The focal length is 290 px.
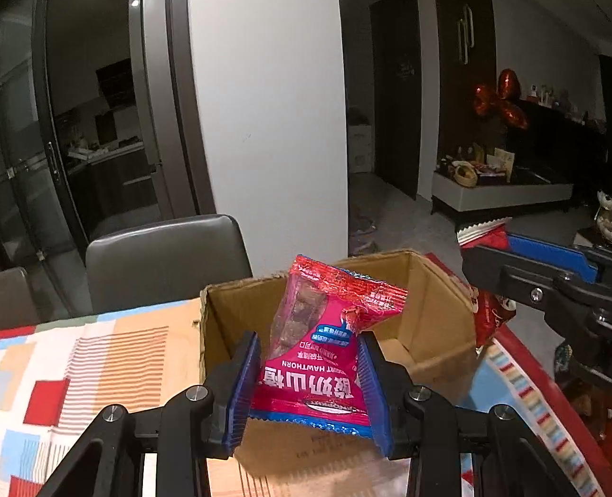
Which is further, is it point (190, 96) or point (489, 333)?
point (190, 96)

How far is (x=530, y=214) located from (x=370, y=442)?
3.106 meters

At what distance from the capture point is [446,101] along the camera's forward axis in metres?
1.934

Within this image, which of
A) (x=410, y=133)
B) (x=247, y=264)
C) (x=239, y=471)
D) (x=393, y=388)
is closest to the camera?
(x=393, y=388)

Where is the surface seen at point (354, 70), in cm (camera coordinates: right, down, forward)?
(56.3, -211.5, 295.6)

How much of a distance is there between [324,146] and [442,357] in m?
1.132

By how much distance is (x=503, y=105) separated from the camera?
70.64 inches

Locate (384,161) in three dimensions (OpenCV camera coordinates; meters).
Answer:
(0.887, -0.995, 3.125)

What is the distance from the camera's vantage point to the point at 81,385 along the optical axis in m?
0.320

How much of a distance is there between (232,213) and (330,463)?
3.694 ft

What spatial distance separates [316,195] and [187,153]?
0.592 m

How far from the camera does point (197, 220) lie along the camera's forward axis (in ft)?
1.802

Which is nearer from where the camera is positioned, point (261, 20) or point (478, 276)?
point (478, 276)

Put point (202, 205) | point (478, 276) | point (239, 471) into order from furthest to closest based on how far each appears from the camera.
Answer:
point (202, 205) → point (239, 471) → point (478, 276)

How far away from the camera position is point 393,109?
2.686 meters

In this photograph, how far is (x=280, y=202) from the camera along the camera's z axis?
1277 millimetres

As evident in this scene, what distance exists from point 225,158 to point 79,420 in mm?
1045

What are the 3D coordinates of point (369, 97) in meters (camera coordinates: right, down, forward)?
(0.737, -1.795, 3.066)

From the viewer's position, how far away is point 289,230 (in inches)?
53.38

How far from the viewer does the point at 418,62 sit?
2.046 metres

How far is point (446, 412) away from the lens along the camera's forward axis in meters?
0.064

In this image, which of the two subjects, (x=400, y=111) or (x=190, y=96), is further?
(x=400, y=111)

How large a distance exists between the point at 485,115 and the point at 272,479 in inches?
105.26
